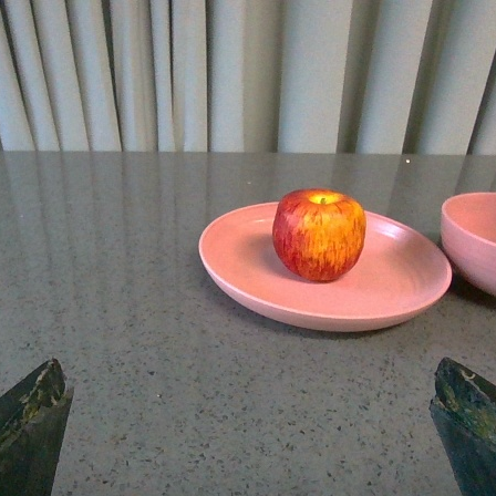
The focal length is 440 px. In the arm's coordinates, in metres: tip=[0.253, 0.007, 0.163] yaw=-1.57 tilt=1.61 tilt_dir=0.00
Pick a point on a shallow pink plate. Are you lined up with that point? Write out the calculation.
Shallow pink plate: at (236, 249)
Where the gripper would land, going straight down: below the image
Error right in the image ~ 0.024 m
Error up in the image ~ 0.276 m
Image right, in the arm's axes = (cos(yaw), sin(yaw)) = (cos(-1.57), sin(-1.57)) = (0.001, -1.000)
Image up, in the arm's axes = (-sin(yaw), cos(yaw)) = (1.000, 0.001)
Move = error right * image right + error up * image up = 0.024 * (0.001, -1.000) + 0.276 * (1.000, 0.001) = (0.276, -0.024) m
Target = tip + move = (0.253, 0.007) + (0.276, -0.024) = (0.529, -0.017) m
Length of the move = sqrt(0.276**2 + (-0.024)**2) = 0.277 m
Lined up (within 0.02 m)? 0.277 >= 0.02, so no
